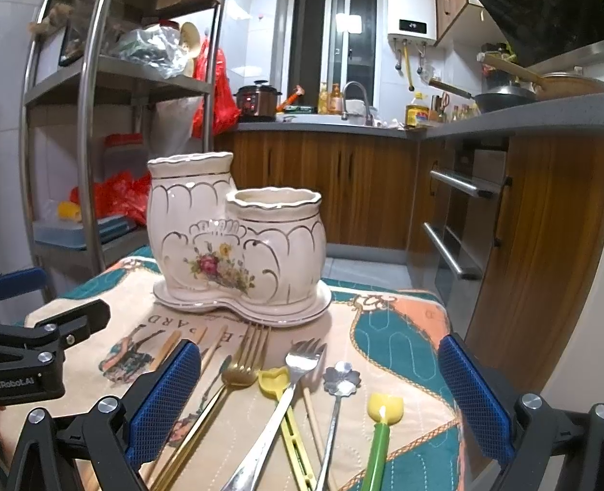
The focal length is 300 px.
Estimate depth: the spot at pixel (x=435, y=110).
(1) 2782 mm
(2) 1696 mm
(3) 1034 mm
2
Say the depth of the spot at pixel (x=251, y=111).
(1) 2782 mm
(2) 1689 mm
2
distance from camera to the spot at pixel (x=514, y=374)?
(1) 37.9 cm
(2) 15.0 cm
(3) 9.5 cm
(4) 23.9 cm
1
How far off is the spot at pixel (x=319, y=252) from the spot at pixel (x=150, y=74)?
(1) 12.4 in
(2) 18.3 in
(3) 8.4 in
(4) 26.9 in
4
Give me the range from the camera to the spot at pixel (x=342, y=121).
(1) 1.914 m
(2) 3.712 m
1
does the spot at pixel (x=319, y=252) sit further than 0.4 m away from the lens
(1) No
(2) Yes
1
